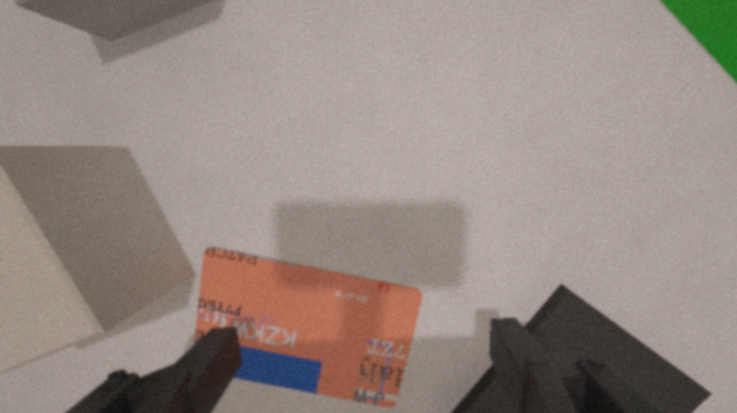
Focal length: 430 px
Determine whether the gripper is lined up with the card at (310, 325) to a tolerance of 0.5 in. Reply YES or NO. NO.
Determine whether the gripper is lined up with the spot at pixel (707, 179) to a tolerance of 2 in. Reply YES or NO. NO.
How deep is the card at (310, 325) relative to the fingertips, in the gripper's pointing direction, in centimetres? ~2.3 cm.
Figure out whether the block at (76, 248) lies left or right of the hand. Left.
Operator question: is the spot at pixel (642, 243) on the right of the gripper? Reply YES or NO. YES.
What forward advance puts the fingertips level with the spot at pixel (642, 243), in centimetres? ~2.4 cm.
